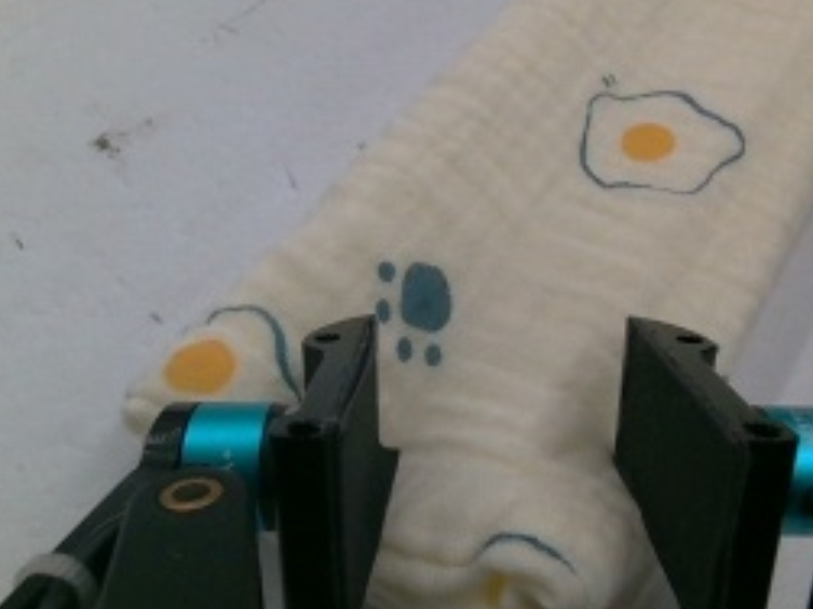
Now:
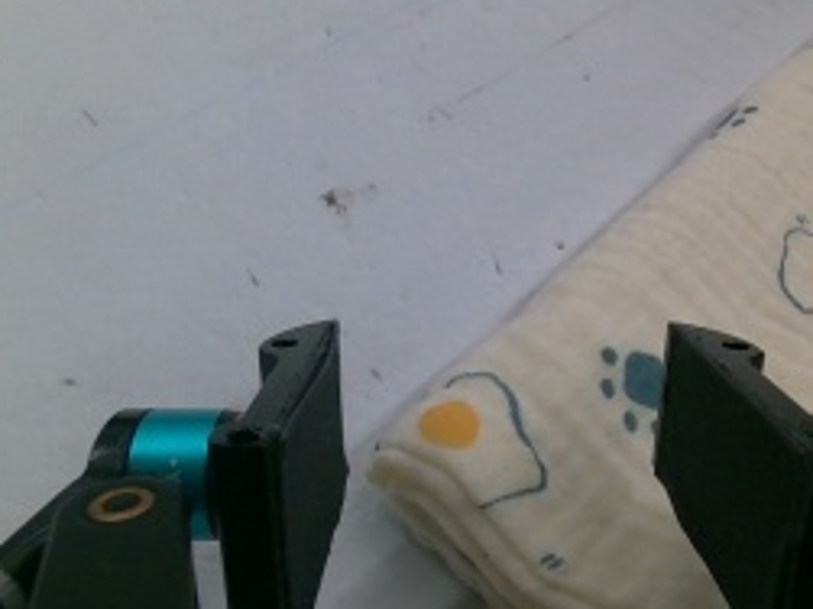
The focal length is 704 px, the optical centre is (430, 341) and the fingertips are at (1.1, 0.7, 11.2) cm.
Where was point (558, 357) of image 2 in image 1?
[330, 278]
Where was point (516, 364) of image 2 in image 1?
[283, 290]
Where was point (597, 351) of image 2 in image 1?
[373, 267]
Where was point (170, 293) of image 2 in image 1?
out of view
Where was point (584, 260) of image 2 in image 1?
[365, 157]
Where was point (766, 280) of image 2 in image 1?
[566, 156]
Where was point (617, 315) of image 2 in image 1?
[398, 220]
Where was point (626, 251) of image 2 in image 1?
[411, 139]
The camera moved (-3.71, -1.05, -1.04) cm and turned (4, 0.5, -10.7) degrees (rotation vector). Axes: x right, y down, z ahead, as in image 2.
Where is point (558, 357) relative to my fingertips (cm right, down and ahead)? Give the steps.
Match in image 1: (330, 278)
Lens distortion: small
Corrected for the turn = (330, 278) rotated by (-4, -0.5, 10.7) degrees = (333, 309)
Parallax in x = 333 - 558 = -225 px
Pixels from centre = 333 - 430 = -97 px
Depth = (focal length × move right - pixels from centre × move ahead) / parallax = (704 × (-3.71) - (-97) × (-1.04)) / (-225) = (-2611.84 - 100.88) / (-225) = -2712.72 / (-225) = 12.1 cm
Right of the camera = (x - centre x) × depth / focal length = (558 - 430) × 12.1 / 704 = 2.2 cm
Down from the camera = (y - centre y) × depth / focal length = (357 - 341) × 12.1 / 704 = 0.3 cm
Offset = (right, down, depth) - fingertips = (2.2, 0.3, 12.1) - (1.1, 0.7, 11.2) = (1.1, -0.4, 0.9) cm
Would the fingertips close on that exact spot? maybe
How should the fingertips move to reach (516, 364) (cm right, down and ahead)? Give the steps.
Match in image 1: (283, 290)
Lens distortion: small
Corrected for the turn = (283, 290) rotated by (-4, -0.5, 10.7) degrees = (285, 312)
Parallax in x = 285 - 516 = -231 px
Pixels from centre = 285 - 430 = -145 px
Depth = (focal length × move right - pixels from centre × move ahead) / parallax = (704 × (-3.71) - (-145) × (-1.04)) / (-231) = (-2611.84 - 150.8) / (-231) = -2762.64 / (-231) = 12.0 cm
Right of the camera = (x - centre x) × depth / focal length = (516 - 430) × 12.0 / 704 = 1.5 cm
Down from the camera = (y - centre y) × depth / focal length = (364 - 341) × 12.0 / 704 = 0.4 cm
Offset = (right, down, depth) - fingertips = (1.5, 0.4, 12.0) - (1.1, 0.7, 11.2) = (0.4, -0.3, 0.8) cm
Would the fingertips close on that exact spot? maybe
